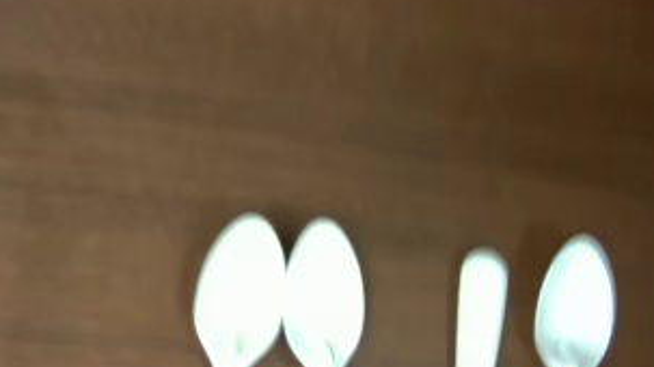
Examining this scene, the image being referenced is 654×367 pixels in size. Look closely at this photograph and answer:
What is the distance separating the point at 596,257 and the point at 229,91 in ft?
0.599

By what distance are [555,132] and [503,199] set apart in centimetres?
4.6

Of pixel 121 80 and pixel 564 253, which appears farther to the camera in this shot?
pixel 564 253

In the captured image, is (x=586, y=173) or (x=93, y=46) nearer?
(x=93, y=46)

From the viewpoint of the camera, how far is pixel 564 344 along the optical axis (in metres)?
0.324

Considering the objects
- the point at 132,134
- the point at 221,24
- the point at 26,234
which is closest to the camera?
the point at 26,234

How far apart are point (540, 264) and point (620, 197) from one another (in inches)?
2.25

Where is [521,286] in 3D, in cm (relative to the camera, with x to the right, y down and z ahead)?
(8.9, 4.8, 33.8)

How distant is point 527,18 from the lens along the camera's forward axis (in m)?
0.375

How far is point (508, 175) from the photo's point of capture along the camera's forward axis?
0.350 m

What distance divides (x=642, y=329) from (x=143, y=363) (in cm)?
23.6

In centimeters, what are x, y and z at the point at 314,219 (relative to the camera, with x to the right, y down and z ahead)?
(-0.7, 1.6, 31.6)

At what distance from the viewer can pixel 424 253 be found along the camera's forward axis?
32.7 cm

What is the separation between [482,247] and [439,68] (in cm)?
8.9

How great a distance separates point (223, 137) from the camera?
313mm

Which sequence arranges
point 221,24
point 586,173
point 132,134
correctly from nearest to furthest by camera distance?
point 132,134
point 221,24
point 586,173

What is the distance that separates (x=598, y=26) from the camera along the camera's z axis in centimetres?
38.6

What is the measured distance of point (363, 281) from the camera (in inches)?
12.39

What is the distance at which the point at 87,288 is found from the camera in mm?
279

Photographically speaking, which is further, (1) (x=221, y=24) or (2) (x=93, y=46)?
(1) (x=221, y=24)

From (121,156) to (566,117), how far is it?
0.218 meters

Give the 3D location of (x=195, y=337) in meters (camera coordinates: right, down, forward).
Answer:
(-0.056, 0.065, 0.287)

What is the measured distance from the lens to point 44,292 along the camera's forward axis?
0.898ft
